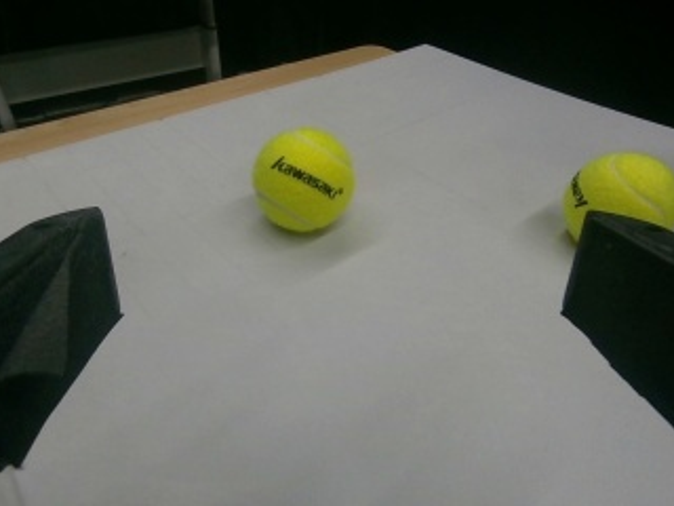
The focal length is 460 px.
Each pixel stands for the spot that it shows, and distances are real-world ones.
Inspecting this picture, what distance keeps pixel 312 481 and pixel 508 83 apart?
53.8 centimetres

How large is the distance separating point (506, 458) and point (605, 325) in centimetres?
14.6

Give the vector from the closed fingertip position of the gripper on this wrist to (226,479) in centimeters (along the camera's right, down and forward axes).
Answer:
(-4.6, 9.8, 7.8)

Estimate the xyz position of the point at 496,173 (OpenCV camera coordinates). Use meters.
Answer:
(0.135, -0.067, 0.394)

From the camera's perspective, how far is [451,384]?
0.753 ft

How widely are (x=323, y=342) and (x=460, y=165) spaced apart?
0.754 ft

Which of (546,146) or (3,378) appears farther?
(546,146)

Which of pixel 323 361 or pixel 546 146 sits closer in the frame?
pixel 323 361

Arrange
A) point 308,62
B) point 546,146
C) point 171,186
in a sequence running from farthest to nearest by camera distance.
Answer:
point 308,62, point 546,146, point 171,186

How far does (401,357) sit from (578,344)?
10.0cm

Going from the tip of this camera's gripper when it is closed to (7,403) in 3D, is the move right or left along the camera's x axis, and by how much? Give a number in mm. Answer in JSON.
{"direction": "left", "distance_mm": 44}

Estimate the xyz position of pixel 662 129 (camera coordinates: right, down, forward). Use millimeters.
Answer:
(345, -131, 494)

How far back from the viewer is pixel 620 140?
18.37 inches

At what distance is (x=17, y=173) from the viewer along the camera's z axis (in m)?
0.346

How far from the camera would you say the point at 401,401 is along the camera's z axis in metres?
0.220

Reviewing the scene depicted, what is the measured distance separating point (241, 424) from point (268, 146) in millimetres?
164

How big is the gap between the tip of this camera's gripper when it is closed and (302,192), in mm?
172

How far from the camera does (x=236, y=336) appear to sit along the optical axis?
9.54 inches

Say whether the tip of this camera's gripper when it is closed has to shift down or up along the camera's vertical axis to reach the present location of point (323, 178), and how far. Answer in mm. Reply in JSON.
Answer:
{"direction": "up", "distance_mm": 40}

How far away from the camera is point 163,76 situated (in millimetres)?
1666

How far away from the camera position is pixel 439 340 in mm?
251

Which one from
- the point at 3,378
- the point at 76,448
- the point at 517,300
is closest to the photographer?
the point at 3,378

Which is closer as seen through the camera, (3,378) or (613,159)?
(3,378)

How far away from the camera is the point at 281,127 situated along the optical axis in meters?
0.433

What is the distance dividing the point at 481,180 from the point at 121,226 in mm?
281

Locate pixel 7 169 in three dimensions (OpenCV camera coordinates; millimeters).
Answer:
(-260, -66, 348)

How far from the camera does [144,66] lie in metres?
1.598
